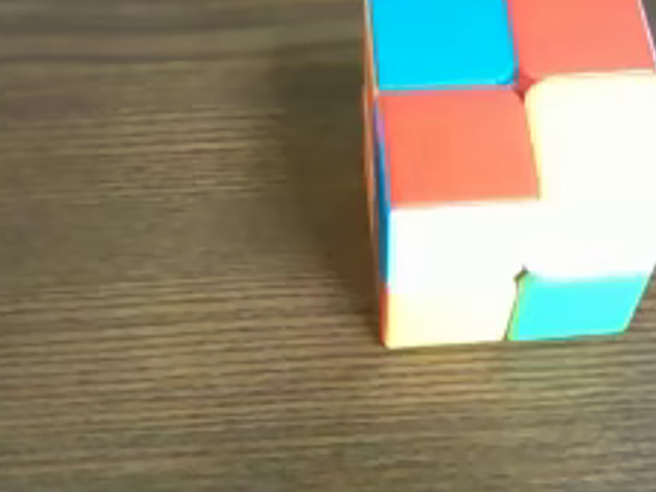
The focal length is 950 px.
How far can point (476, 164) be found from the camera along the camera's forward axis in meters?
0.155

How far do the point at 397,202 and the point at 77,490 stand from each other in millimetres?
83

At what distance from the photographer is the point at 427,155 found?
156mm

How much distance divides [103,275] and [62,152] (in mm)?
35

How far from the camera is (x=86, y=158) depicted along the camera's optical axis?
219 mm

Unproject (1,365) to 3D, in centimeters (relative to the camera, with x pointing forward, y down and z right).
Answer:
(19.2, 2.4, -6.5)

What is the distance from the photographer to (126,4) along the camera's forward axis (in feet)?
0.804

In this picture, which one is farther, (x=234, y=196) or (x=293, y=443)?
(x=234, y=196)

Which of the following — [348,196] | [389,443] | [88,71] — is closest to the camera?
[389,443]

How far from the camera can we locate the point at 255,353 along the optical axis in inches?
7.53

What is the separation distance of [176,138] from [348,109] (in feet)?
0.132

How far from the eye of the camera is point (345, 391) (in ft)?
0.611

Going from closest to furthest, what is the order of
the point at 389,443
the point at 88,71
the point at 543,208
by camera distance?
the point at 543,208 → the point at 389,443 → the point at 88,71

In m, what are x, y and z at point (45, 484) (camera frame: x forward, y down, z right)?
(0.178, 0.045, -0.053)

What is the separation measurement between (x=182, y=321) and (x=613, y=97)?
0.095 m

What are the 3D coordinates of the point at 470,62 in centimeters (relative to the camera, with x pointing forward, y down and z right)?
(16.5, -3.1, 2.5)

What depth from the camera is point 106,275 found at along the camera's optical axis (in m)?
0.202

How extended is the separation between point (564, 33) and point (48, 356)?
0.117 meters

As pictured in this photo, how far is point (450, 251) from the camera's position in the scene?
162 millimetres

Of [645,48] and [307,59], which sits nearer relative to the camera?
[645,48]

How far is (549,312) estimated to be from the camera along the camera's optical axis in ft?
0.596

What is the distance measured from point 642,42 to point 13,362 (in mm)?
135

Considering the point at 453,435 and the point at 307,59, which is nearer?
the point at 453,435
